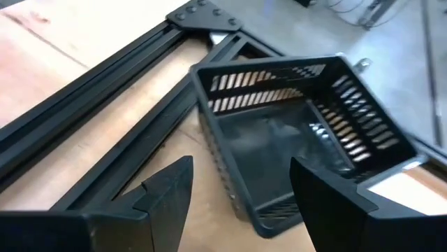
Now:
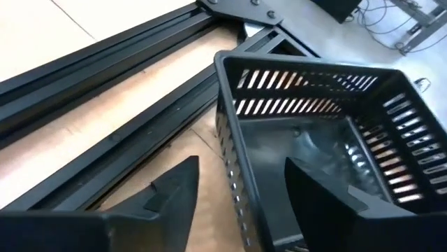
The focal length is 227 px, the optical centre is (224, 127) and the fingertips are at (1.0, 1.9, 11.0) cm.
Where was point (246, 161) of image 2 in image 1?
[227, 151]
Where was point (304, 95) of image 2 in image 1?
[268, 88]
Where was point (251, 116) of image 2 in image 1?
[227, 111]
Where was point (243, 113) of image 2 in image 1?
[220, 110]
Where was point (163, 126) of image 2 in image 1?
[157, 130]
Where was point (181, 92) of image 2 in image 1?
[167, 101]
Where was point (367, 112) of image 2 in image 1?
[323, 92]
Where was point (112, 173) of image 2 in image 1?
[122, 175]
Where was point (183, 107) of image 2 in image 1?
[170, 113]
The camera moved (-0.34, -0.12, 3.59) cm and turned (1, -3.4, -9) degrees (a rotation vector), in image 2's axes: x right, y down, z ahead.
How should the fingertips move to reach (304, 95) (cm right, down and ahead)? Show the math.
Match in image 1: (268, 88)
Lens distortion: small
With the camera's turn undone = (268, 88) rotated by (-1, 3.4, 9) degrees = (287, 100)
Parallax in x = 287 - 304 = -17 px
Pixels from centre = 287 - 224 = 63 px
Depth = (focal length * move right - pixels from centre * move ahead) / parallax = (227 * (-0.34) - 63 * 3.59) / (-17) = (-77.18 - 226.17) / (-17) = -303.35 / (-17) = 17.8 cm
Right of the camera = (x - centre x) * depth / focal length = (304 - 224) * 17.8 / 227 = 6.3 cm
Down from the camera = (y - centre y) * depth / focal length = (95 - 127) * 17.8 / 227 = -2.5 cm
Offset = (right, down, depth) - fingertips = (6.3, -2.5, 17.8) - (1.0, 1.9, 11.0) = (5.3, -4.4, 6.8) cm
Between the fingers? no
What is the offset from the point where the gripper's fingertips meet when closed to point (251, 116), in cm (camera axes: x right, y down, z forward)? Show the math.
Match in image 1: (227, 111)
Lens distortion: small
With the camera's turn undone = (227, 111) rotated by (-1, 3.4, 9) degrees = (243, 117)
Parallax in x = 243 - 251 = -8 px, too small to triangulate
Depth ~ 17.3 cm
Right of the camera = (x - centre x) * depth / focal length = (251 - 224) * 17.3 / 227 = 2.1 cm
Down from the camera = (y - centre y) * depth / focal length = (116 - 127) * 17.3 / 227 = -0.8 cm
Offset = (right, down, depth) - fingertips = (2.1, -0.8, 17.3) - (1.0, 1.9, 11.0) = (1.1, -2.7, 6.3) cm
Between the fingers? no
